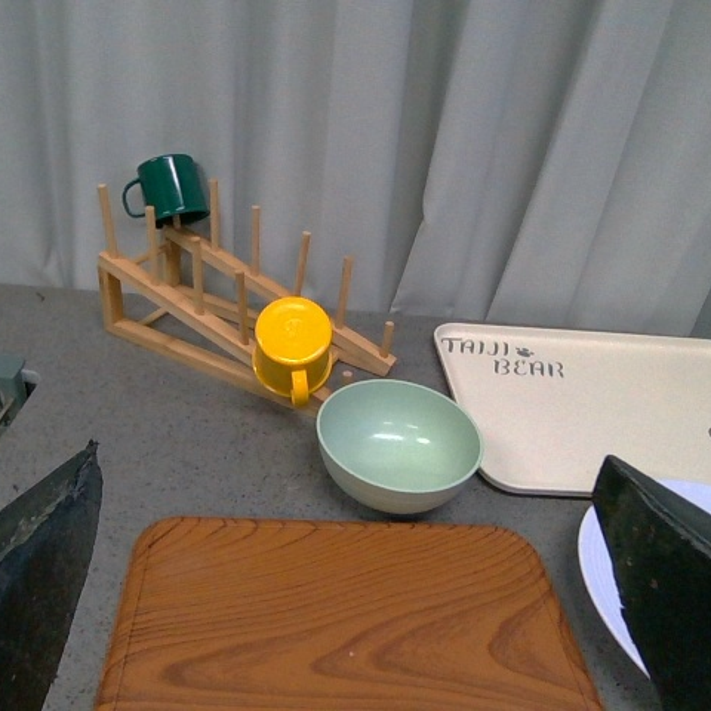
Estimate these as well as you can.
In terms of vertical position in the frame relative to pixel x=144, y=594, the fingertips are further up.
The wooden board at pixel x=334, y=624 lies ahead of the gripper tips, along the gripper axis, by 17.3cm.
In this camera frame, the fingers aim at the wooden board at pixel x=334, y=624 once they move down.
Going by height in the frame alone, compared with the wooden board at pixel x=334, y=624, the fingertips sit higher.
